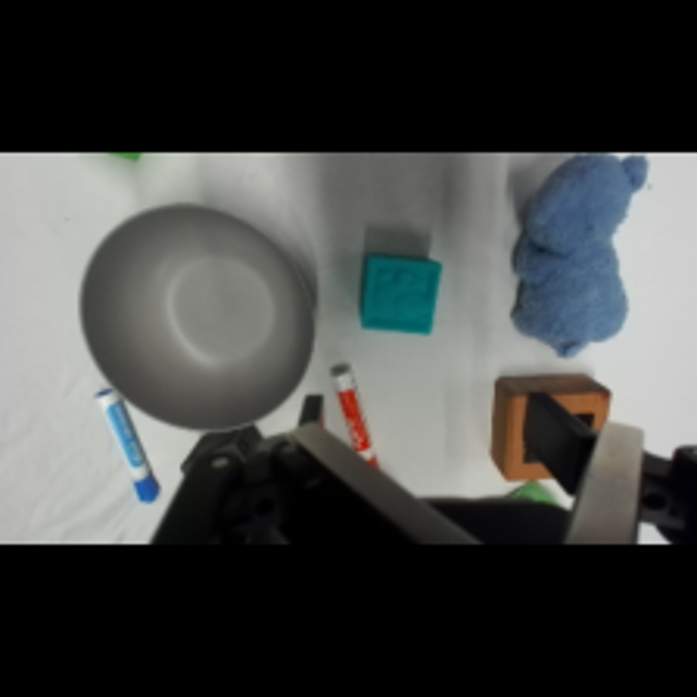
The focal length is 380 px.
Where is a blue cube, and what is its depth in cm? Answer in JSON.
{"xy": [396, 294], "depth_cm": 28.7}
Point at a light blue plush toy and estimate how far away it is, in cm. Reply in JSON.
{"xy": [570, 297], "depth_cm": 29.3}
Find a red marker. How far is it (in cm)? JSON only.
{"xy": [346, 387], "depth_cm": 34.5}
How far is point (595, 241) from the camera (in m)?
0.274
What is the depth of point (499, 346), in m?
0.350
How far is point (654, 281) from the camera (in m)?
0.334
